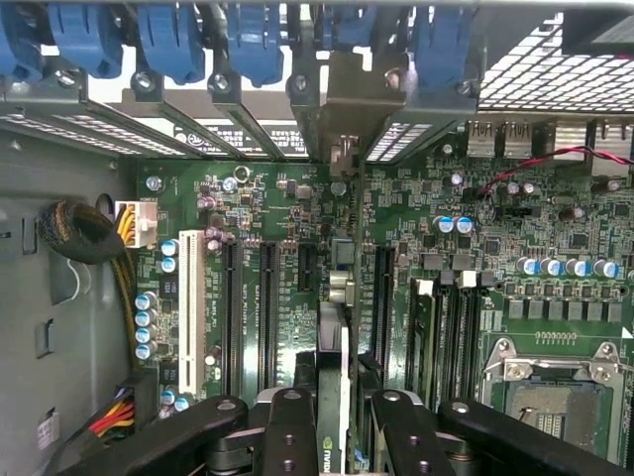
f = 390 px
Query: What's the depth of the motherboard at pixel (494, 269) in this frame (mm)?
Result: I'd say 208 mm.
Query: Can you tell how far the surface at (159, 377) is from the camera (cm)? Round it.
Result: 21 cm from the camera.
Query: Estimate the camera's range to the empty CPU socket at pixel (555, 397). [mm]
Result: Estimated at 210 mm.
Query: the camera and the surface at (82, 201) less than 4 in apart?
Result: no
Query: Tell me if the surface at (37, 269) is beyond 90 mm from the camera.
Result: yes
